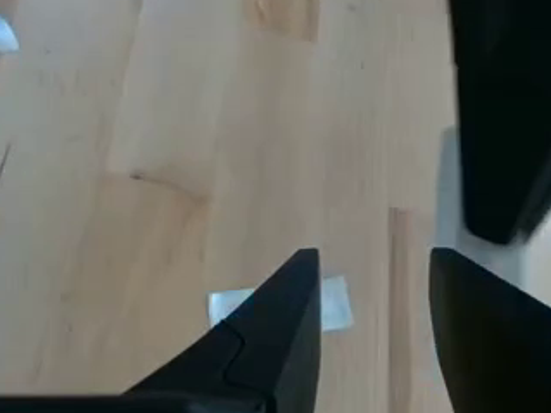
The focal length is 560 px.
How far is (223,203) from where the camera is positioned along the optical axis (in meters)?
0.242

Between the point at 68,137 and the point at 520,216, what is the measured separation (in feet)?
0.578

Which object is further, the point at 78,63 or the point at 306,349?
the point at 78,63

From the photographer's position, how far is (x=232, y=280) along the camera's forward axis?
0.234 metres

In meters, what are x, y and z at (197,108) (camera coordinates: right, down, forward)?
(-0.034, -0.044, 0.252)

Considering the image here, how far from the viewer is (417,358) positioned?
0.253m

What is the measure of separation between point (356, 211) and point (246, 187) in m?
0.055

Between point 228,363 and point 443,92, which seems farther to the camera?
point 443,92

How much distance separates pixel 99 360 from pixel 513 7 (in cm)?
17.5

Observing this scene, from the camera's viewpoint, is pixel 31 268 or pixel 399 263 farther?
pixel 399 263

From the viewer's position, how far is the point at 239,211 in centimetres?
24.4

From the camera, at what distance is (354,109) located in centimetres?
28.4

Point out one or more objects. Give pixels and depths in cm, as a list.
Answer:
- pale packet [335,301]: 24.6 cm

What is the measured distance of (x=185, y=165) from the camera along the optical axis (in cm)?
24.1

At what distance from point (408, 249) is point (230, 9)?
146 mm

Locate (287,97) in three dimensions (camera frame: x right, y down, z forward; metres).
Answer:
(0.006, -0.053, 0.271)

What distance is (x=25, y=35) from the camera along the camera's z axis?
0.767ft

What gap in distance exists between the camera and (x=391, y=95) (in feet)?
0.971
